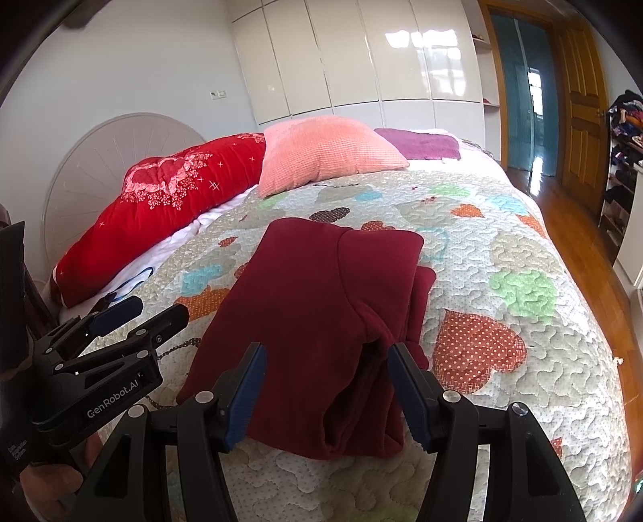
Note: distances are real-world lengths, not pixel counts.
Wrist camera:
A straight line from the spot at x=153, y=418 to the spot at x=125, y=343 would be 6.9 centimetres long.
In this image, the depth of the spot at x=125, y=343 is roughly 10.5 centimetres.
Of the spot at x=414, y=180 and the spot at x=509, y=436, the one nearer the lens is the spot at x=509, y=436.
